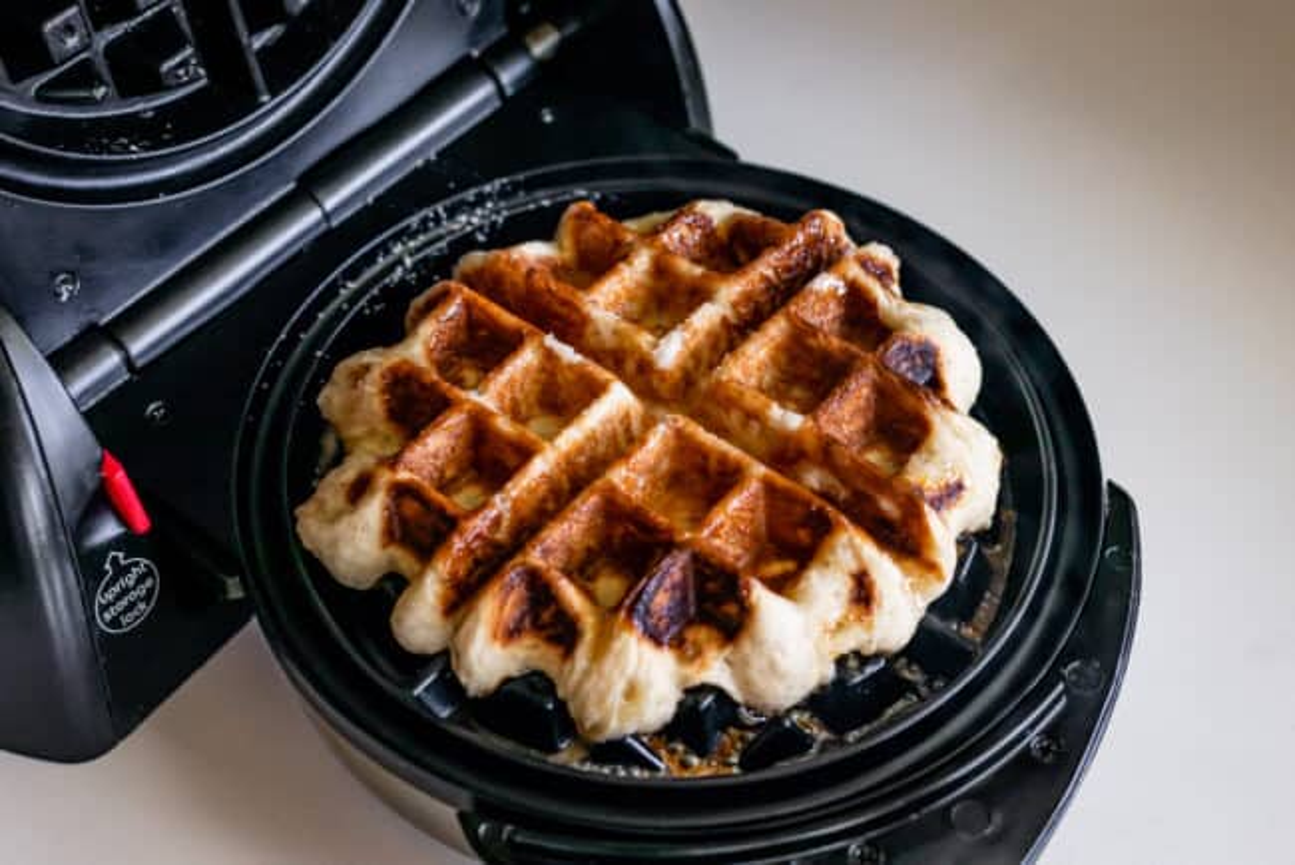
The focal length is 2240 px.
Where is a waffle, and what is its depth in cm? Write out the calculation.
Location: (656, 459)
Endpoints: (297, 513), (991, 435)
Apparent span = √((991 - 297)² + (513 - 435)²) = 698 px
Physical span ≈ 15.8 cm
Distance = focal length × physical span / apparent span = 2240 × 15.8 / 698 = 50.7 cm
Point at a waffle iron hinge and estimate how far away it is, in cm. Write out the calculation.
Location: (307, 212)
Endpoints: (68, 387), (602, 4)
Apparent span = √((602 - 68)² + (387 - 4)²) = 657 px
Physical span ≈ 16.5 cm
Distance = focal length × physical span / apparent span = 2240 × 16.5 / 657 = 56.3 cm
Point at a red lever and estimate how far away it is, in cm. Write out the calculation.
Location: (124, 495)
Endpoints: (104, 451), (144, 533)
Apparent span = √((144 - 104)² + (533 - 451)²) = 91 px
Physical span ≈ 2.0 cm
Distance = focal length × physical span / apparent span = 2240 × 2.0 / 91 = 49.2 cm
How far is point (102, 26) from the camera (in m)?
0.52
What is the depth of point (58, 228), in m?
0.51
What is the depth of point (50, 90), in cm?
51.0
